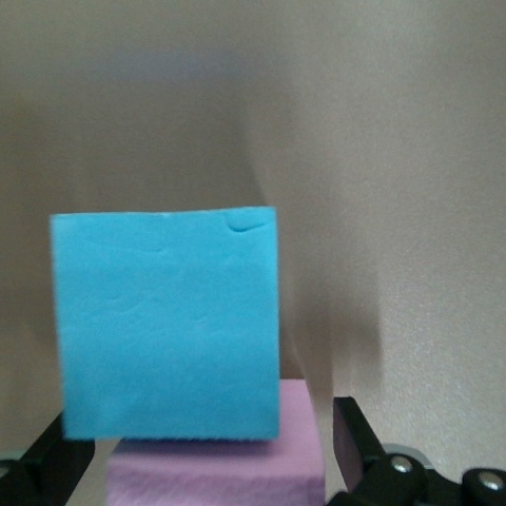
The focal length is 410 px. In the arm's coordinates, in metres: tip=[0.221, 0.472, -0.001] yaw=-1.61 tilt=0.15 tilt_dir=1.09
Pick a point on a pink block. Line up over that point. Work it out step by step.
Pink block: pixel (212, 464)
Where the gripper would land: (213, 403)
Offset right in the image ≈ 0.010 m
Offset up in the image ≈ 0.005 m, after correcting for the viewing angle (in raw pixels, the point is below the landing spot)
Image right, in the arm's axes = (cos(yaw), sin(yaw)) = (cos(-1.61), sin(-1.61)) = (-0.039, -0.999)
Image up, in the arm's axes = (-sin(yaw), cos(yaw)) = (0.999, -0.039)
Move = offset right · image right + offset up · image up = 0.010 · (-0.039, -0.999) + 0.005 · (0.999, -0.039) = (0.005, -0.010) m
Goal = tip + move = (0.221, 0.472) + (0.005, -0.010) = (0.226, 0.462) m
Distance to move = √(0.005² + (-0.010)²) = 0.011 m
Lined up already (within 0.02 m)? 0.011 < 0.02, so yes
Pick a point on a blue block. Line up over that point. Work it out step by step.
Blue block: pixel (164, 323)
Where the gripper would land: (213, 403)
Offset right in the image ≈ -0.002 m
Offset up in the image ≈ 0.045 m
Image right, in the arm's axes = (cos(yaw), sin(yaw)) = (cos(-1.61), sin(-1.61)) = (-0.039, -0.999)
Image up, in the arm's axes = (-sin(yaw), cos(yaw)) = (0.999, -0.039)
Move = offset right · image right + offset up · image up = -0.002 · (-0.039, -0.999) + 0.045 · (0.999, -0.039) = (0.045, 0.000) m
Goal = tip + move = (0.221, 0.472) + (0.045, 0.000) = (0.266, 0.472) m
Distance to move = √(0.045² + 0.000²) = 0.045 m
Lined up already (within 0.02 m)? 0.045 ≥ 0.02, so no
